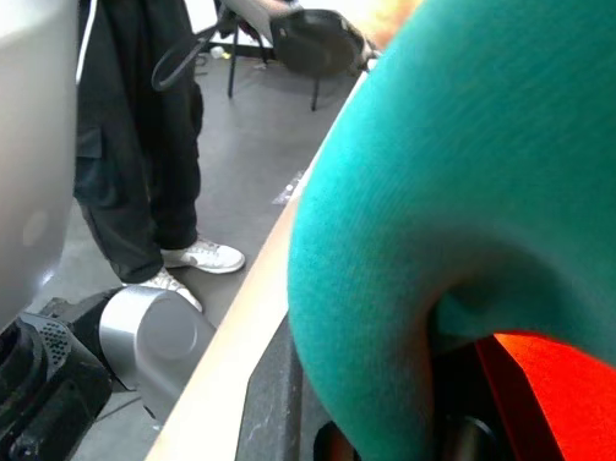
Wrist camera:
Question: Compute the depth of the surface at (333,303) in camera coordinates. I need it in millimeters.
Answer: Approximately 56 mm

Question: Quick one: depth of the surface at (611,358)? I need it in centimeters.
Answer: Approximately 6.3 cm

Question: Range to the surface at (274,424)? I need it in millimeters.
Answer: Approximately 61 mm

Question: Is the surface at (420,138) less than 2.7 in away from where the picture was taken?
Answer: Yes

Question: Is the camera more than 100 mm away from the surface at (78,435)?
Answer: Yes

